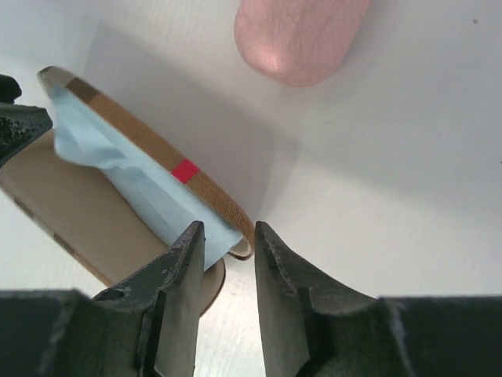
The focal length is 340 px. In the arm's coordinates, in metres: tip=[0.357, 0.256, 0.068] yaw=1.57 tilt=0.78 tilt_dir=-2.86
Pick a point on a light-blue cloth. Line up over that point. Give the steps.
Light-blue cloth: pixel (89, 143)
Going straight down, the gripper lands at: (241, 215)
Gap right in the picture: about -0.092 m
Gap up in the picture: about 0.036 m
Picture right, in the arm's axes = (cos(yaw), sin(yaw)) = (cos(1.57), sin(1.57)) = (0.001, 1.000)
Picture up, in the arm's axes = (-sin(yaw), cos(yaw)) = (-1.000, 0.001)
Move = gap right * picture right + gap up * picture up = -0.092 * (0.001, 1.000) + 0.036 * (-1.000, 0.001) = (-0.036, -0.092) m
Target = tip + move = (0.357, 0.256) + (-0.036, -0.092) = (0.321, 0.164) m
Length of the move = sqrt((-0.036)^2 + (-0.092)^2) = 0.099 m
Lined up to begin with (within 0.02 m)? 0.099 >= 0.02, so no
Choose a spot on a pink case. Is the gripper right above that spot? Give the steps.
Pink case: pixel (292, 33)
Going straight down, the gripper lands at: (241, 215)
Gap right in the picture: about 0.023 m
Gap up in the picture: about 0.091 m
Picture right, in the arm's axes = (cos(yaw), sin(yaw)) = (cos(1.57), sin(1.57)) = (0.001, 1.000)
Picture up, in the arm's axes = (-sin(yaw), cos(yaw)) = (-1.000, 0.001)
Move = gap right * picture right + gap up * picture up = 0.023 * (0.001, 1.000) + 0.091 * (-1.000, 0.001) = (-0.091, 0.023) m
Target = tip + move = (0.357, 0.256) + (-0.091, 0.023) = (0.266, 0.279) m
Length of the move = sqrt((-0.091)^2 + 0.023^2) = 0.094 m
Lined up (within 0.02 m)? 0.094 >= 0.02, so no
